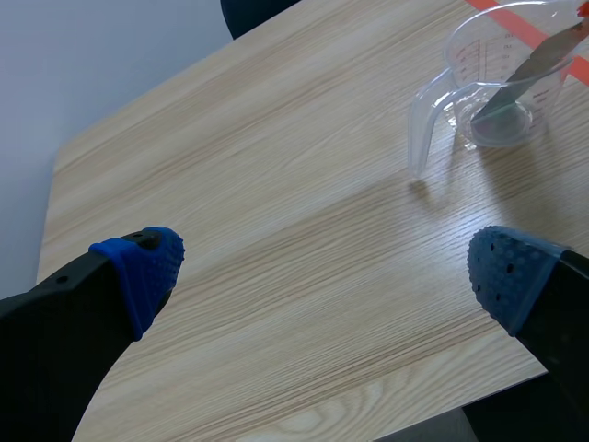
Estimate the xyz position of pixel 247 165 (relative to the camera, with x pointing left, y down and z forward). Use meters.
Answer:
(0.060, -0.075, 0.431)

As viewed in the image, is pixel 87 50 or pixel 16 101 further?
pixel 87 50

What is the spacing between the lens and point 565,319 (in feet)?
0.25

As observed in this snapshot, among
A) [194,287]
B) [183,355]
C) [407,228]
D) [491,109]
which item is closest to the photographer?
[491,109]

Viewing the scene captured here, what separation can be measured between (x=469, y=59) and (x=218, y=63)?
0.39 meters

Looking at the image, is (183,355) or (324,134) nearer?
(183,355)

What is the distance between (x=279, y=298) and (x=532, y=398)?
0.660 feet

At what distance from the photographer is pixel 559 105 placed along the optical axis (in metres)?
0.32

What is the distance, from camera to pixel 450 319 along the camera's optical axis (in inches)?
10.60

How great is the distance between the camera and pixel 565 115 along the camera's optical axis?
312 millimetres

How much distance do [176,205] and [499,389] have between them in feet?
1.23

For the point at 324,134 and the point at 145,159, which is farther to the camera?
the point at 145,159

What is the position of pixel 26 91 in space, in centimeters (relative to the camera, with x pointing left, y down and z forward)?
(43.5, -22.0, 57.4)

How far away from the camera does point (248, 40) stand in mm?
569

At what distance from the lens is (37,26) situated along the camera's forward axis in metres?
0.58

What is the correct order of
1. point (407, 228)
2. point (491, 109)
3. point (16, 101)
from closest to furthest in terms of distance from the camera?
point (491, 109)
point (407, 228)
point (16, 101)

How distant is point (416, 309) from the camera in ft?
0.92

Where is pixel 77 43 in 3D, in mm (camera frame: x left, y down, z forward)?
(391, -329, 636)

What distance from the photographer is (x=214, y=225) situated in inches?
15.89

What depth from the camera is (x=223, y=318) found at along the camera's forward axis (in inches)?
13.46

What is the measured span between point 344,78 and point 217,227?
0.24 metres

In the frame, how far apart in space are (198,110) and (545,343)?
0.53m

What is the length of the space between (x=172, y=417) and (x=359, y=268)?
0.682ft
